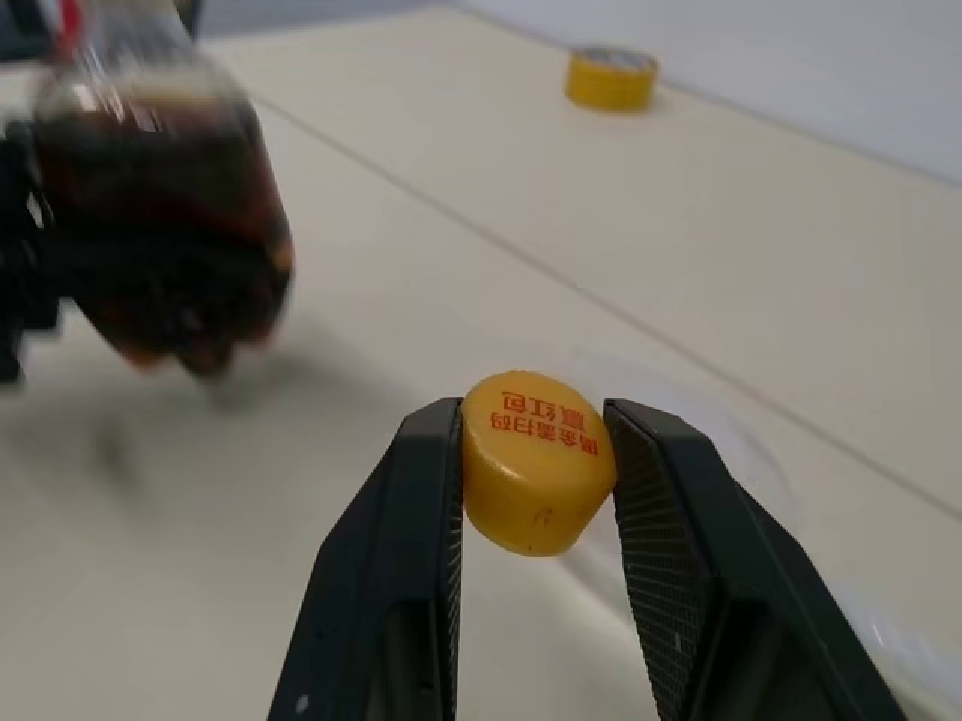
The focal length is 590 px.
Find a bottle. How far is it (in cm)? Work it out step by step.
Position in the image: (148, 141)
Edges: (55, 215), (266, 155)
Span in the image = sqrt((266 - 55)^2 + (215 - 155)^2) = 219 px
Actual span ≈ 6.7 cm
Distance from the camera = focal length * actual span / span in the image = 590 * 6.7 / 219 = 18.1 cm
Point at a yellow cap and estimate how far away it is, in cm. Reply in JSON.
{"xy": [538, 457], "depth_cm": 8.6}
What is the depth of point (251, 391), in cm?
26.5
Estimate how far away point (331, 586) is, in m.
0.061
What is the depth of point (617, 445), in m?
0.091
